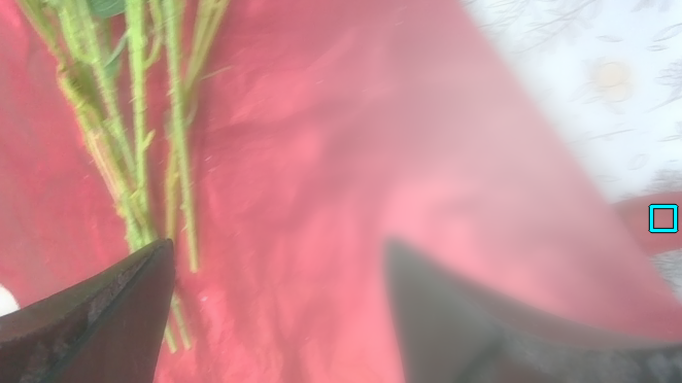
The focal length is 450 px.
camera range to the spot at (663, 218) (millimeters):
176
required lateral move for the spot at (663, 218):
right
